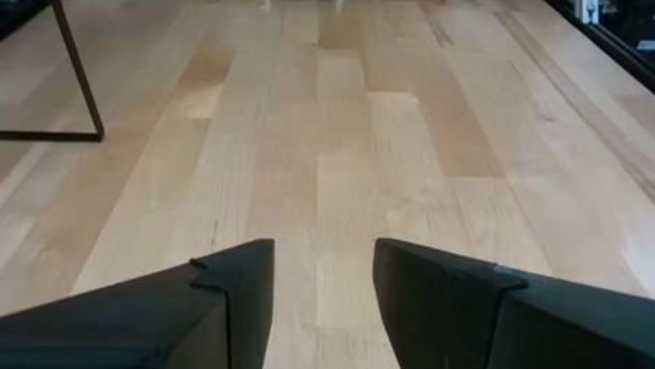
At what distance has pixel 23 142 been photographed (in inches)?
14.55

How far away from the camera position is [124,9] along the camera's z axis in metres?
0.627

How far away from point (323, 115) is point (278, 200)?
0.123 meters

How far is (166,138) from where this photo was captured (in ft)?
1.266

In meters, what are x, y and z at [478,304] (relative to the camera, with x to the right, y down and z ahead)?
(0.021, 0.017, 0.068)

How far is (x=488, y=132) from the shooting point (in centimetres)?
41.4

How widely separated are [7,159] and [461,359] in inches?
15.74

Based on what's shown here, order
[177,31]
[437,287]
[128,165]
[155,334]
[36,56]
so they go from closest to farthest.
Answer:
[155,334], [437,287], [128,165], [36,56], [177,31]

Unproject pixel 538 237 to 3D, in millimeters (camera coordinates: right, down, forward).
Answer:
(138, 35, 316)

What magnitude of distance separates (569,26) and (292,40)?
1.171ft

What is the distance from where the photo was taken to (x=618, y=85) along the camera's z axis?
490 mm

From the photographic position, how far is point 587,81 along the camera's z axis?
49.6cm

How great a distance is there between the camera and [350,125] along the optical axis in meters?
0.413

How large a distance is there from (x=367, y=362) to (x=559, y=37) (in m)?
0.511

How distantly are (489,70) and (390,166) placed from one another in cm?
21.5

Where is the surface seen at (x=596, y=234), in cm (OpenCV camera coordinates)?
(17.8, 3.4, 32.2)

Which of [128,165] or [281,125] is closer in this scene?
[128,165]

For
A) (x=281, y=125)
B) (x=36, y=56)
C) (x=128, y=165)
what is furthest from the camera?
(x=36, y=56)

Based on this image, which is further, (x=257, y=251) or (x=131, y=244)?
(x=131, y=244)

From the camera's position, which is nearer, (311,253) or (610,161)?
(311,253)

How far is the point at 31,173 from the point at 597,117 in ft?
1.612

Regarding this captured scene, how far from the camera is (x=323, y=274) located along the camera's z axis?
0.920ft

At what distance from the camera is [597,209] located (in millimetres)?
343
